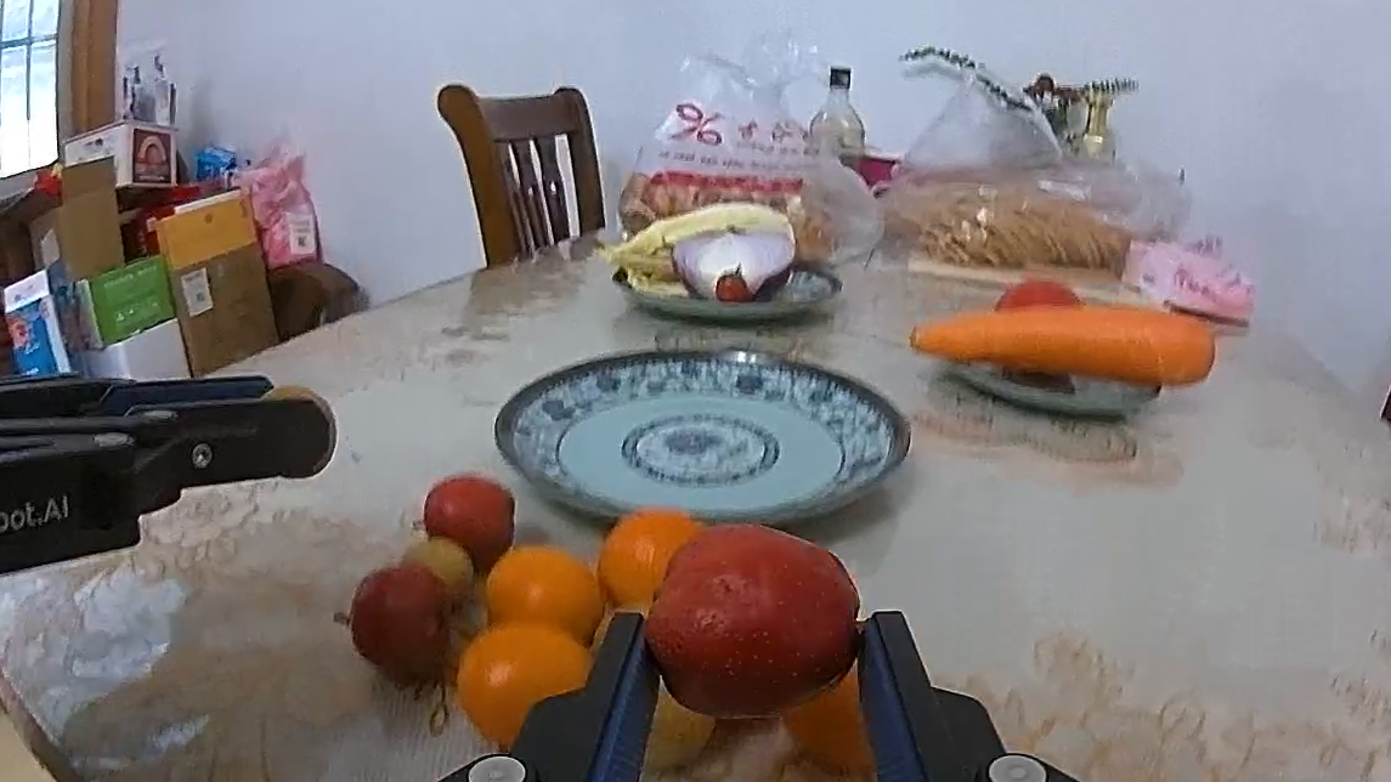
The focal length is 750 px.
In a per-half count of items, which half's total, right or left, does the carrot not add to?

left

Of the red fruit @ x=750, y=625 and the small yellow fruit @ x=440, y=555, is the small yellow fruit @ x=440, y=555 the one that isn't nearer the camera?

yes

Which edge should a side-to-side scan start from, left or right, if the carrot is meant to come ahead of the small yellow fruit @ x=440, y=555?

right

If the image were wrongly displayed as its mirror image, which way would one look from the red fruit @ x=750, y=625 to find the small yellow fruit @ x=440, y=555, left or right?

right

